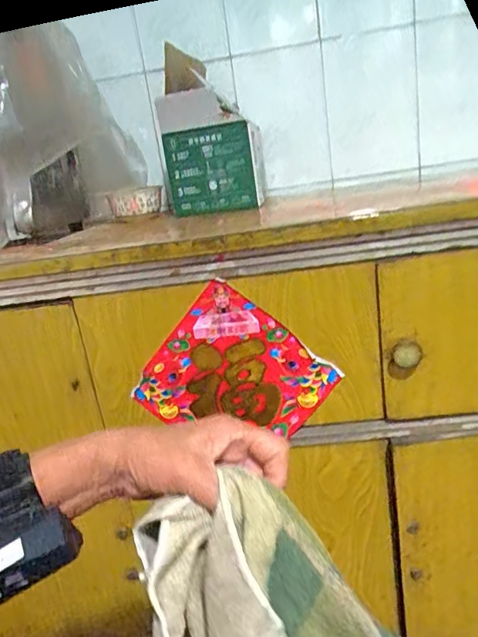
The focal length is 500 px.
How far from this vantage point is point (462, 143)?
1.36 metres

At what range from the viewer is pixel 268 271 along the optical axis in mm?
678

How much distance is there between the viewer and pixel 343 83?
3.962 feet

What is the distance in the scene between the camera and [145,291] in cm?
70.5

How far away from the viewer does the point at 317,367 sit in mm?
709

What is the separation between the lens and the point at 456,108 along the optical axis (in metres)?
1.29

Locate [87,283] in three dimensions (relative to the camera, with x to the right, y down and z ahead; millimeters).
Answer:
(-210, -49, 693)

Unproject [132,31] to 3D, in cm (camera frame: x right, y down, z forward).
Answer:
(-23.8, -64.5, 112.6)

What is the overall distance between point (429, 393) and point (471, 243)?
0.697 ft

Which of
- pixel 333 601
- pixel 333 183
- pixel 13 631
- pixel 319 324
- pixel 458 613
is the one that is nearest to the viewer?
pixel 333 601

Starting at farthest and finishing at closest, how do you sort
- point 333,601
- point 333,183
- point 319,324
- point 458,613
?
point 333,183 → point 458,613 → point 319,324 → point 333,601

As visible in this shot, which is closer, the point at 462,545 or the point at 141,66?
the point at 462,545

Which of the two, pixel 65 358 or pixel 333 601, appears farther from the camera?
pixel 65 358

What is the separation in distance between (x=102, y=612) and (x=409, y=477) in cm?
60.2

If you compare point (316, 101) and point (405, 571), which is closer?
point (405, 571)

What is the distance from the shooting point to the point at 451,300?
0.66 m

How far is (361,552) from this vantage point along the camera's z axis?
794 mm

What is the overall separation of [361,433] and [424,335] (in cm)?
17.1

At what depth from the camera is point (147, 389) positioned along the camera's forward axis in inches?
28.91

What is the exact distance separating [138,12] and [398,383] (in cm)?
96.5

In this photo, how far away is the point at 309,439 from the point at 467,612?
1.229 feet

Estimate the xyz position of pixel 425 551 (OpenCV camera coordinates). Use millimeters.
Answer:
(278, 347, 748)

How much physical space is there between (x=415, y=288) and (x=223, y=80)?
2.570 feet
